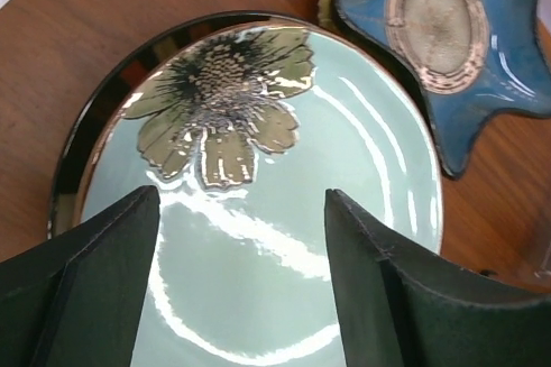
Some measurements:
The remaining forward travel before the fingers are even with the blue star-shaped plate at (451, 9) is 21 centimeters.
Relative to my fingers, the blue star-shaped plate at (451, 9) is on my right.
